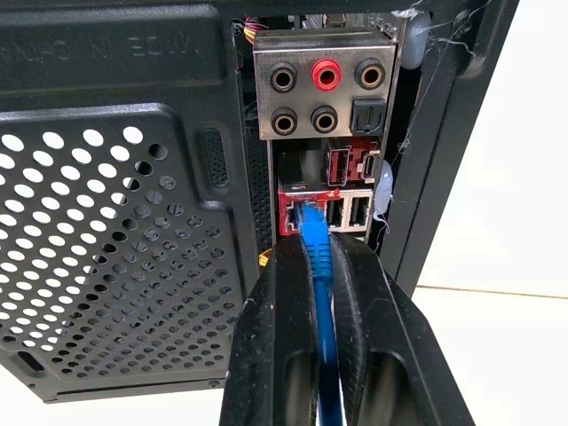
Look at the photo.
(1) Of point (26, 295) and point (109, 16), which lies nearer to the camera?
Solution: point (109, 16)
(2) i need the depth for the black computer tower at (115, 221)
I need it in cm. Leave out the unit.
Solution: 11.4
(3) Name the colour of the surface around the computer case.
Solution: White.
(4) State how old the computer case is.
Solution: I can't tell the age of the computer case from the photo.
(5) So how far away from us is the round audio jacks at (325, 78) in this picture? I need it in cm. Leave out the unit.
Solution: 9.4
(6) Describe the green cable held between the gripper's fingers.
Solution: The cable is blue, not green.
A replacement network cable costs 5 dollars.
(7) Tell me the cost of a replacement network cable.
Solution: A replacement network cable costs 5 dollars.
